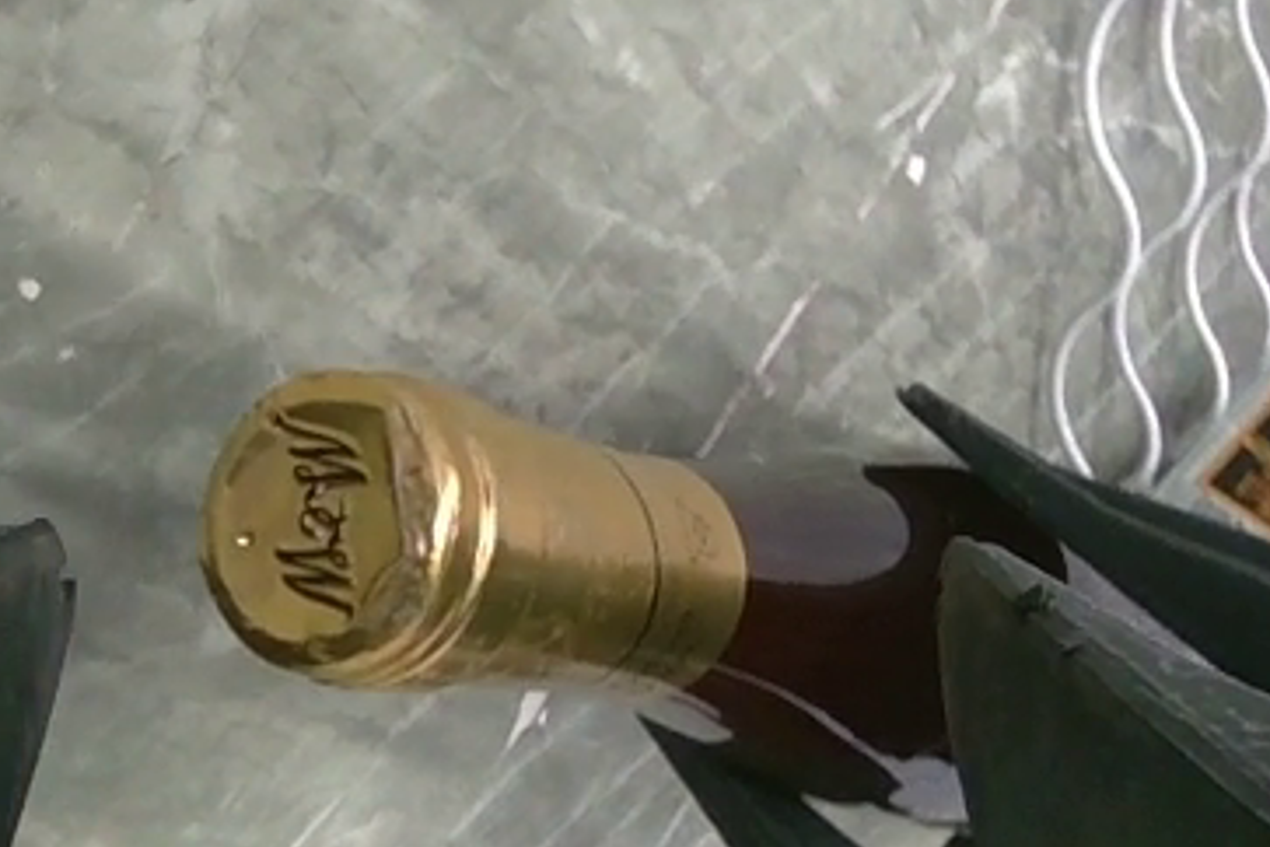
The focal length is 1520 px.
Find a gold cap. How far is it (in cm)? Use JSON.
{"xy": [442, 547], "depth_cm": 12.8}
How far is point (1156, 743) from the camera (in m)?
0.09
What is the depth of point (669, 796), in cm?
35.6
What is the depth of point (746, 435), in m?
0.32
